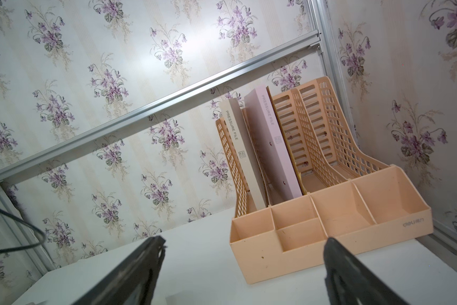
### how far away is the peach lattice file rack at (361, 203) from the camera in this shot
Measure in inches. Format: JSON
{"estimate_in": 12.4}

### In this picture, the peach lattice file rack at (361, 203) is left of the gripper or right? Format: JSON
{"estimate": "right"}

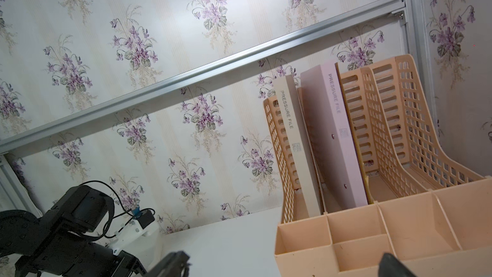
### how far away is the peach lattice file rack at (441, 216) from the camera in this shot
Measure in inches. Format: JSON
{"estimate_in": 11.9}

### In this picture, the peach lattice file rack at (441, 216) is left of the gripper or right? Format: JSON
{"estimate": "right"}

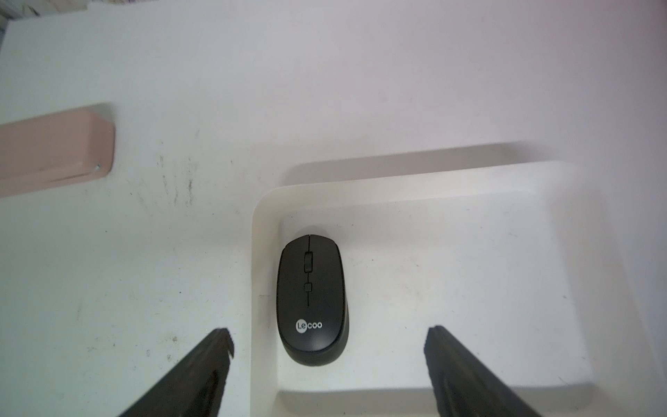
### how far away is the black mouse at (311, 301) from the camera in this shot
Measure in inches. Format: JSON
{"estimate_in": 7.3}

### In this picture, the black mouse at (311, 301) is left of the gripper or right? Format: JSON
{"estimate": "left"}

